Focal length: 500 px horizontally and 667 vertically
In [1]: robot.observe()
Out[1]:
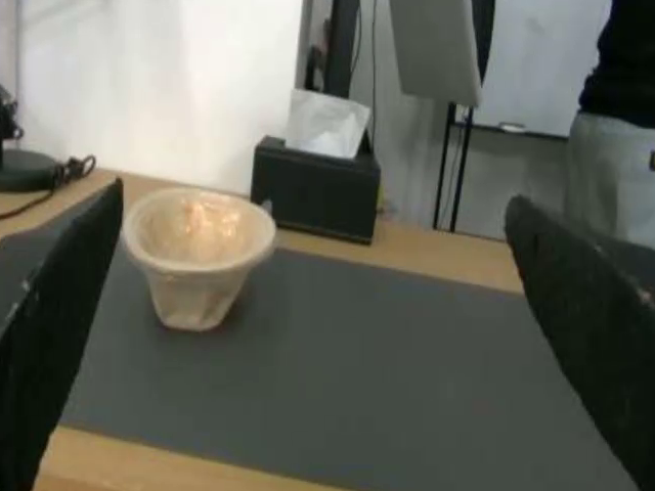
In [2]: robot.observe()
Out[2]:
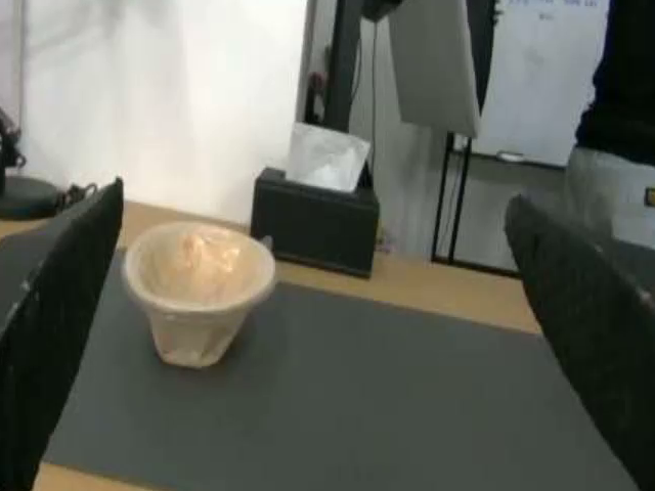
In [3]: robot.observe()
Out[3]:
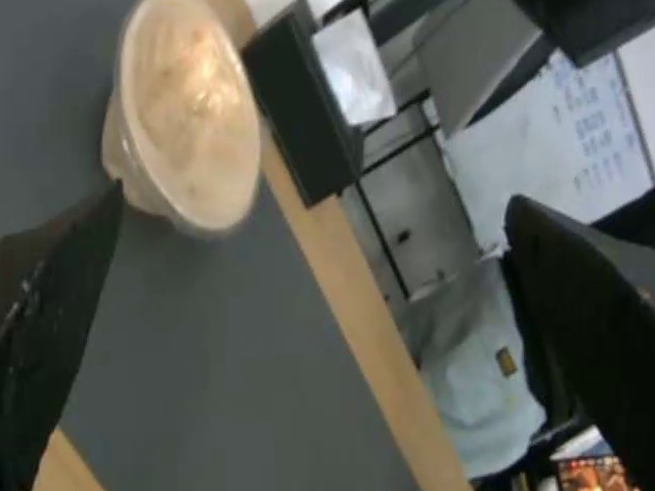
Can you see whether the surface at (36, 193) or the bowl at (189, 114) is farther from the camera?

the bowl at (189, 114)

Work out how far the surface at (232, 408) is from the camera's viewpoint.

about 417 millimeters

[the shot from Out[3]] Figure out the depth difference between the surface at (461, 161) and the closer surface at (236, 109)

about 2361 millimeters

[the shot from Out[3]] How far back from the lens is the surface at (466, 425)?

about 1303 millimeters

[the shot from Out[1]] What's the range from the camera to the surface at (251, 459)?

about 340 millimeters

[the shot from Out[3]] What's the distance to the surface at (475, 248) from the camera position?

about 3089 millimeters

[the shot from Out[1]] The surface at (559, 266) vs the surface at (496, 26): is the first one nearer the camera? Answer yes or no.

yes

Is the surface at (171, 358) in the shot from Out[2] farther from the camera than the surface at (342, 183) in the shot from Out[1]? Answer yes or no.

no

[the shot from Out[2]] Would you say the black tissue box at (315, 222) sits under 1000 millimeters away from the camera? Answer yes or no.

yes

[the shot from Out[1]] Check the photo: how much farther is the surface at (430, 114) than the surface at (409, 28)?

about 927 millimeters

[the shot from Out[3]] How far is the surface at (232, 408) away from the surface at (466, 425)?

about 1009 millimeters

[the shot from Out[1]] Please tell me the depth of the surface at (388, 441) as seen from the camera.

about 384 millimeters

